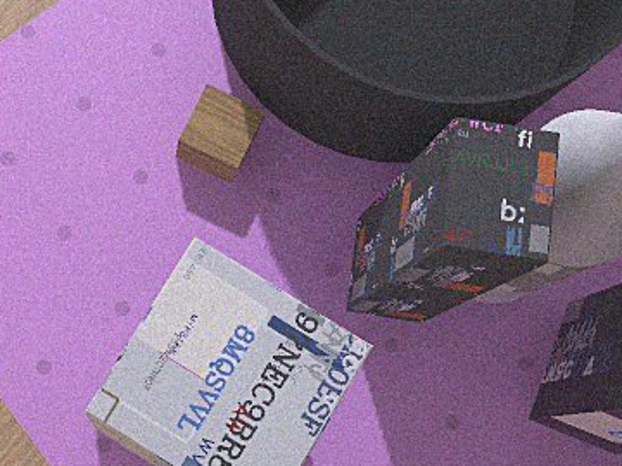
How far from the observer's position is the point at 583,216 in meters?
0.476

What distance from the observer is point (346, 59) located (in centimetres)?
63.8

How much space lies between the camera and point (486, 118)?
55.7 centimetres

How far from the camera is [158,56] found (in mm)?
628

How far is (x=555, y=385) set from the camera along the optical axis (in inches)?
23.69

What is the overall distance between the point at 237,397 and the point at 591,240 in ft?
0.527

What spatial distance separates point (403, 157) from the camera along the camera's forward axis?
62.5cm

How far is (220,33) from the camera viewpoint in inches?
24.87

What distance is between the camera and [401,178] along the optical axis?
1.738 ft

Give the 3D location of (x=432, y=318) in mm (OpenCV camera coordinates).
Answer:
(60, 43, 624)

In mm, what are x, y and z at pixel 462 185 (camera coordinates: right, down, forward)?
(53, -17, 443)
